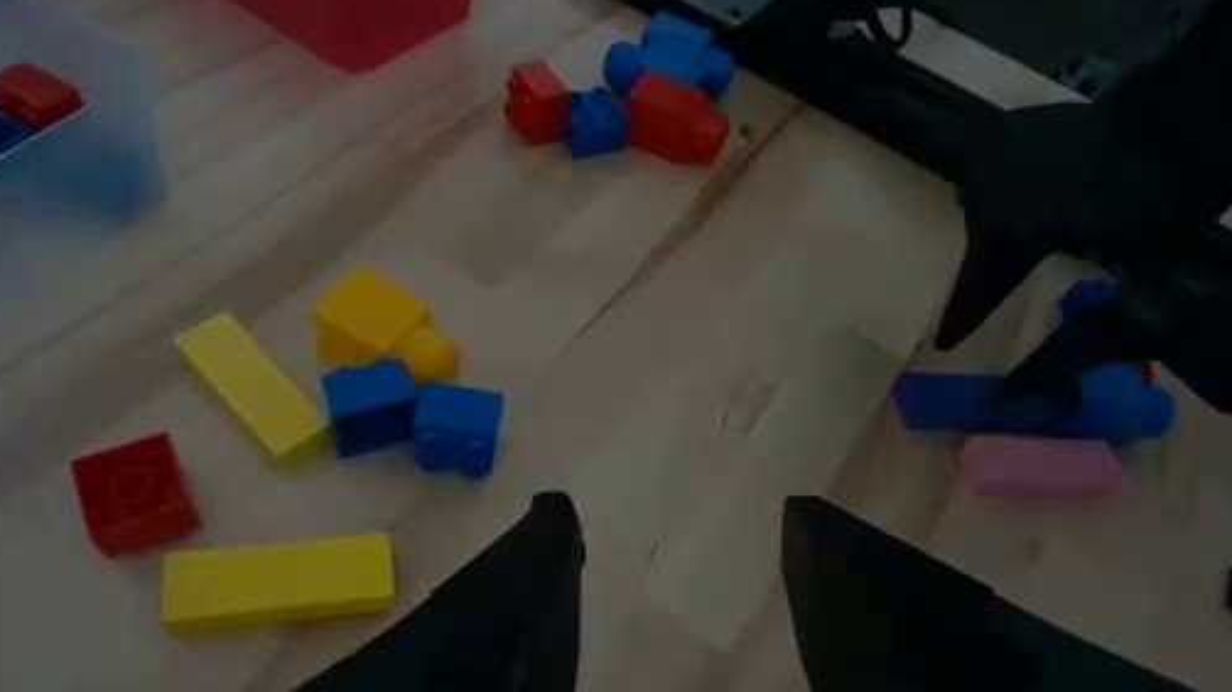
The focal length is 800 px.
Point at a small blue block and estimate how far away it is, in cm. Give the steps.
Location: (369, 391)
Edge pixels: (331, 416), (415, 397)
Apparent span = √((415 − 331)² + (416 − 397)²) = 86 px
Actual span ≈ 3.1 cm
Distance = focal length × actual span ÷ apparent span = 800 × 3.1 ÷ 86 = 28.8 cm
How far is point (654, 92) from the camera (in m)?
0.445
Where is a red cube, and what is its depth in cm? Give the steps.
Location: (138, 511)
Edge pixels: (120, 448), (150, 546)
Apparent span = √((150 − 120)² + (546 − 448)²) = 102 px
Actual span ≈ 3.6 cm
Distance = focal length × actual span ÷ apparent span = 800 × 3.6 ÷ 102 = 28.2 cm
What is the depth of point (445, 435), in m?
0.301
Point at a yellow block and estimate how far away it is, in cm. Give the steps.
Location: (308, 580)
Edge pixels: (163, 594), (390, 573)
Apparent span = √((390 − 163)² + (594 − 573)²) = 228 px
Actual span ≈ 7.3 cm
Distance = focal length × actual span ÷ apparent span = 800 × 7.3 ÷ 228 = 25.6 cm
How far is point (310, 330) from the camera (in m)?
0.349
